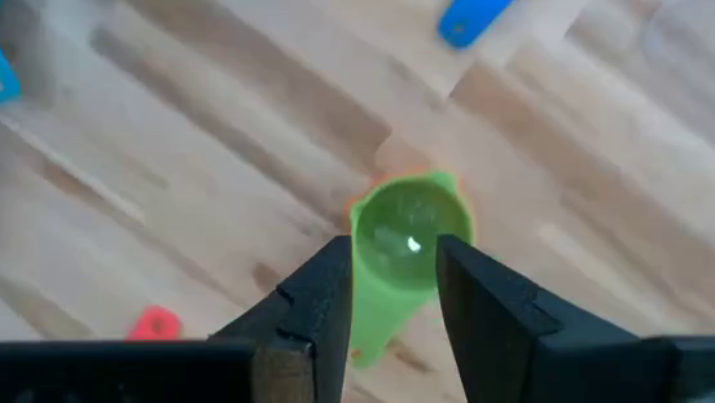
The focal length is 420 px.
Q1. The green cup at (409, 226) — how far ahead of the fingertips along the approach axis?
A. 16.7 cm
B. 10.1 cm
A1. A

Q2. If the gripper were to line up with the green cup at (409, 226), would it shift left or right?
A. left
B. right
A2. B

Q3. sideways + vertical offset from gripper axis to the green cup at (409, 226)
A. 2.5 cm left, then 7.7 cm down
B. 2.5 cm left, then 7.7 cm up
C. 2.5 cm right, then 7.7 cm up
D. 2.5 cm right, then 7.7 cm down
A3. D

